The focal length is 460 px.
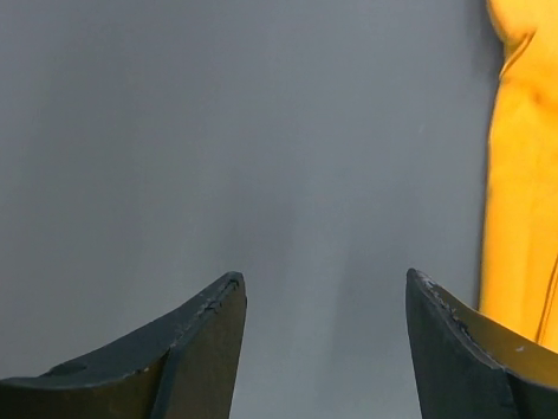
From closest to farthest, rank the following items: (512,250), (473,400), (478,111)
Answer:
(473,400) < (512,250) < (478,111)

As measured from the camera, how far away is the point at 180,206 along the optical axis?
25.6cm

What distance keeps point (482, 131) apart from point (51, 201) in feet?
0.801

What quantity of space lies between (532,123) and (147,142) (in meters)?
0.221

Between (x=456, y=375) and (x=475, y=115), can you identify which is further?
(x=475, y=115)

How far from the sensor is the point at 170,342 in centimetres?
9.0

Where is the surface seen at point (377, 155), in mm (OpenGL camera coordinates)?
(56, 31, -260)

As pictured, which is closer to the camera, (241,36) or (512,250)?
(512,250)

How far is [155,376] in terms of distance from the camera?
0.245 feet

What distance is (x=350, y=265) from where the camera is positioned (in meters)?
0.249

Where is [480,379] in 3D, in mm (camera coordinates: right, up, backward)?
(33, -28, -72)

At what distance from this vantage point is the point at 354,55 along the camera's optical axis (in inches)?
10.69

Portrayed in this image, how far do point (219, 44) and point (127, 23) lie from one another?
0.054 metres

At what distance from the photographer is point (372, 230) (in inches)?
9.94

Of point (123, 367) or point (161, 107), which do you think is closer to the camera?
point (123, 367)

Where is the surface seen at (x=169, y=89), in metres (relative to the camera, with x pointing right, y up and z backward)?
(-0.061, 0.068, -0.268)

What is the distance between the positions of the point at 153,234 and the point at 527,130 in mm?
220

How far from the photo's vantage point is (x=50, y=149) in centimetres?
26.2

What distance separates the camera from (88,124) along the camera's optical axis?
0.869 ft

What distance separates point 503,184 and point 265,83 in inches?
5.81

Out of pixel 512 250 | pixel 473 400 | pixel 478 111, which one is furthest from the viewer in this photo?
pixel 478 111

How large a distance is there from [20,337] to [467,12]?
1.023ft

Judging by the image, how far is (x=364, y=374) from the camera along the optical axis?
0.239 meters
